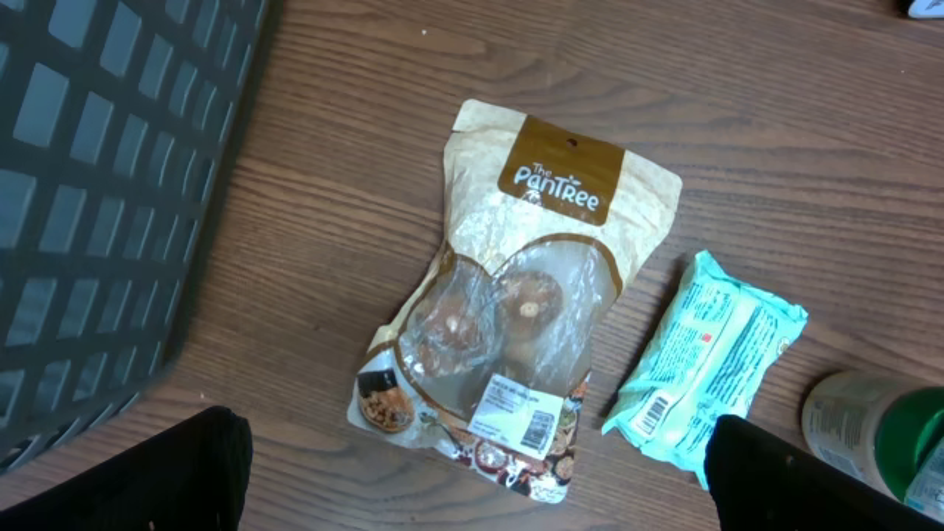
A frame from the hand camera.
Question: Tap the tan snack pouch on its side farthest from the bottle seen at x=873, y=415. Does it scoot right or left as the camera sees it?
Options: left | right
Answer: right

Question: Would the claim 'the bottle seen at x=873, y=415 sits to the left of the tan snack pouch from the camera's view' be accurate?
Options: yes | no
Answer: no

